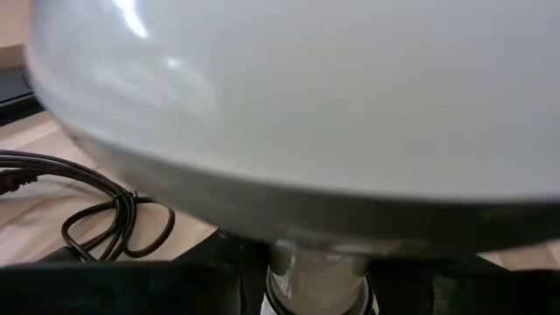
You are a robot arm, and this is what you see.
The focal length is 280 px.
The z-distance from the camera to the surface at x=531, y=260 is 21.1 centimetres.
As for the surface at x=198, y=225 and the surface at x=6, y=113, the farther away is the surface at x=6, y=113.
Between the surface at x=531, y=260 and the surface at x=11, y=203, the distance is 38.3 centimetres.
